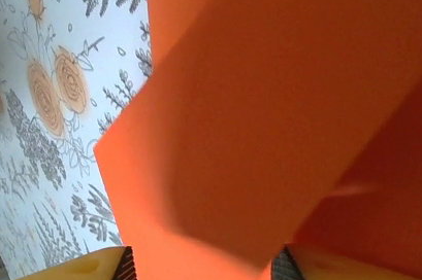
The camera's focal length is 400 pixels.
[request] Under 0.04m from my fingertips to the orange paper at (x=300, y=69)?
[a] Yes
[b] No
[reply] b
